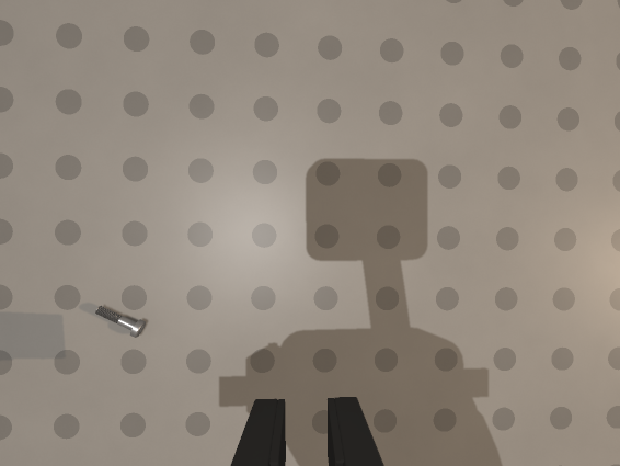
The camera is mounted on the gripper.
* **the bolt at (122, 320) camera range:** 8.0 in.
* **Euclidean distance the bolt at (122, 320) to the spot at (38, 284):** 2.0 in.
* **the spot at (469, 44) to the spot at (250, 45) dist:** 5.0 in.
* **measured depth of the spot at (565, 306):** 8.7 in.
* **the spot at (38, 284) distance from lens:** 8.1 in.
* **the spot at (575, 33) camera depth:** 8.6 in.
